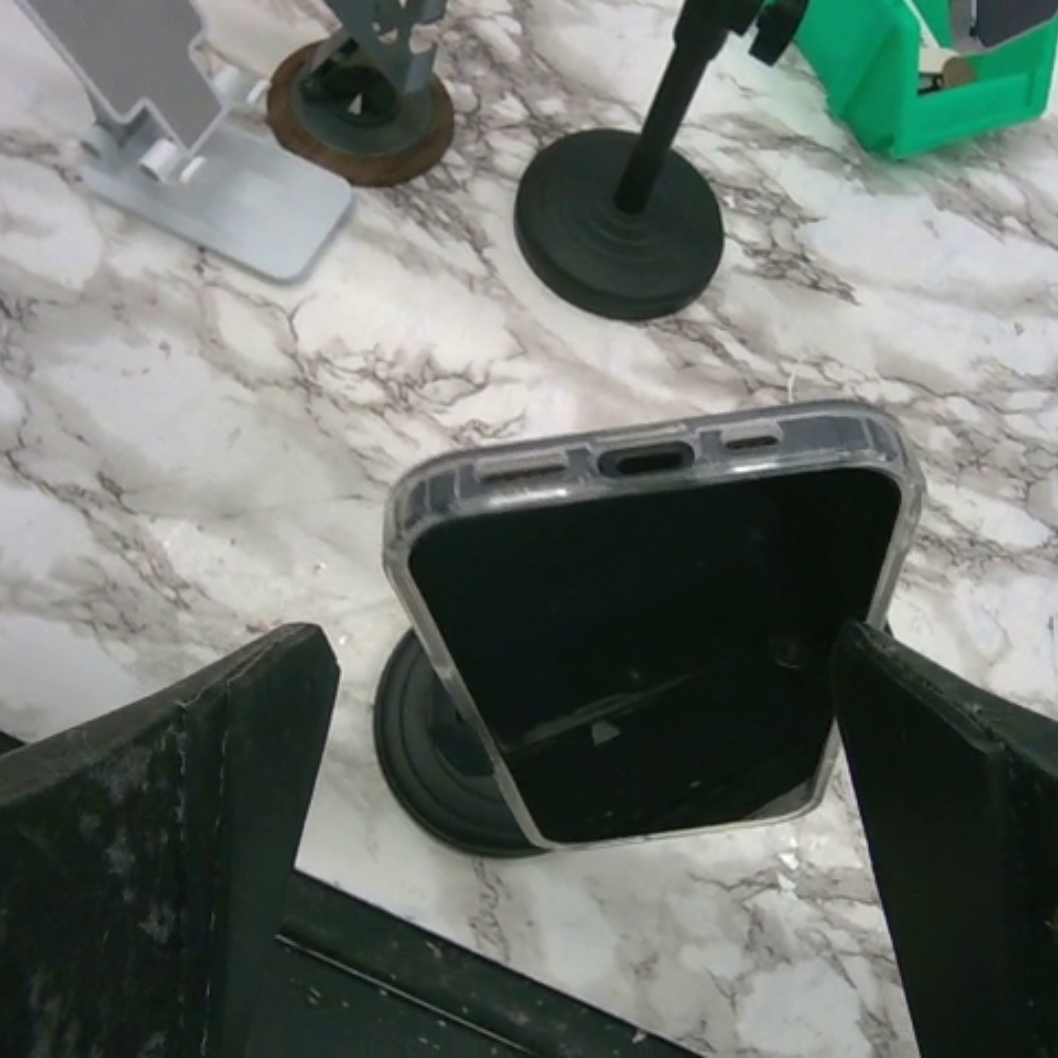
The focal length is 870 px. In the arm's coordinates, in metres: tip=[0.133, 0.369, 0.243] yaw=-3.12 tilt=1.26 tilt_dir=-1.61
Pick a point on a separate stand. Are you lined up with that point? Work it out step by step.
Separate stand: at (170, 164)
Spot straight below the gripper: (576, 648)
Offset right in the picture ≈ -0.151 m
Offset up in the picture ≈ 0.245 m
Picture right, in the arm's axes = (cos(yaw), sin(yaw)) = (cos(-3.12), sin(-3.12)) = (-1.000, -0.022)
Picture up, in the arm's axes = (-sin(yaw), cos(yaw)) = (0.022, -1.000)
Move = offset right * picture right + offset up * picture up = -0.151 * (-1.000, -0.022) + 0.245 * (0.022, -1.000) = (0.156, -0.242) m
Goal = tip + move = (0.133, 0.369) + (0.156, -0.242) = (0.289, 0.127) m
Length of the move = sqrt(0.156^2 + (-0.242)^2) = 0.288 m
Lined up (within 0.02 m)? 0.288 >= 0.02, so no
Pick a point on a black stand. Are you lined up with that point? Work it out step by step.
Black stand: at (620, 232)
Spot straight below the gripper: (576, 648)
Offset right in the picture ≈ 0.051 m
Offset up in the picture ≈ 0.269 m
Picture right, in the arm's axes = (cos(yaw), sin(yaw)) = (cos(-3.12), sin(-3.12)) = (-1.000, -0.022)
Picture up, in the arm's axes = (-sin(yaw), cos(yaw)) = (0.022, -1.000)
Move = offset right * picture right + offset up * picture up = 0.051 * (-1.000, -0.022) + 0.269 * (0.022, -1.000) = (-0.045, -0.270) m
Goal = tip + move = (0.133, 0.369) + (-0.045, -0.270) = (0.088, 0.099) m
Length of the move = sqrt((-0.045)^2 + (-0.270)^2) = 0.274 m
Lined up (within 0.02 m)? 0.274 >= 0.02, so no
